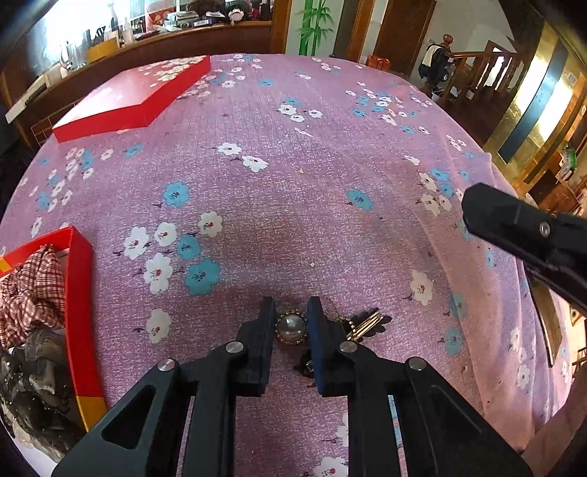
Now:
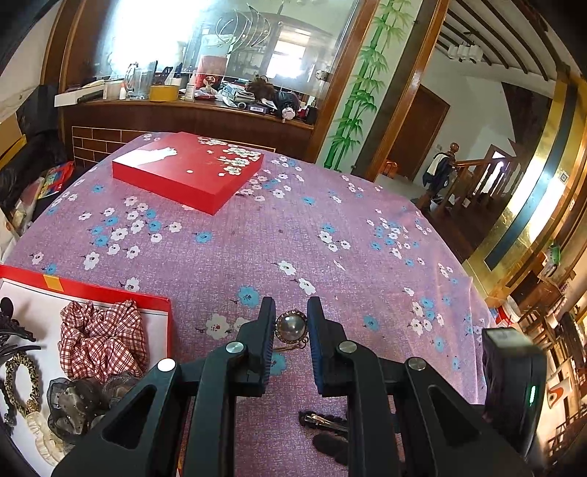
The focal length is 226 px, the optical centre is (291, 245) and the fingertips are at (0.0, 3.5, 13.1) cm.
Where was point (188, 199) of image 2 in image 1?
[120, 121]
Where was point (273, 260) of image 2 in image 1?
[211, 145]
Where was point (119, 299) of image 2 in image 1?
[40, 249]
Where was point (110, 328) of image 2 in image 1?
[29, 282]
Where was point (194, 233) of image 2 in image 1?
[125, 151]
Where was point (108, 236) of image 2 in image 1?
[49, 195]
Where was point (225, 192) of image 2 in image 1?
[160, 99]
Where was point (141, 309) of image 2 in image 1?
[60, 251]
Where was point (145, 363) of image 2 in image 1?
[63, 310]
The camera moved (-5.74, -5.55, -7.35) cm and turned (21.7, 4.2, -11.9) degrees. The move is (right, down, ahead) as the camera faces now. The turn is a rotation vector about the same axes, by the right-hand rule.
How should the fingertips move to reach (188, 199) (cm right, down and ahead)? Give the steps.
In image 1: (120, 121)
Lens distortion: too large to triangulate
Estimated depth ≈ 31.4 cm
Right of the camera ≈ -15.7 cm
Down from the camera ≈ -7.1 cm
Offset = (right, down, depth) - fingertips = (-15.7, -7.1, 31.4) - (0.0, 3.5, 13.1) = (-15.7, -10.6, 18.3) cm
Is that point where the fingertips would close? no
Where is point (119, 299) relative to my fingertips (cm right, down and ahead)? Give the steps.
In image 1: (40, 249)
Lens distortion: too large to triangulate
Estimated depth ≈ 15.3 cm
Right of the camera ≈ -15.3 cm
Down from the camera ≈ 4.8 cm
Offset = (right, down, depth) - fingertips = (-15.3, 4.8, 15.3) - (0.0, 3.5, 13.1) = (-15.3, 1.3, 2.2) cm
Is that point where the fingertips would close? no
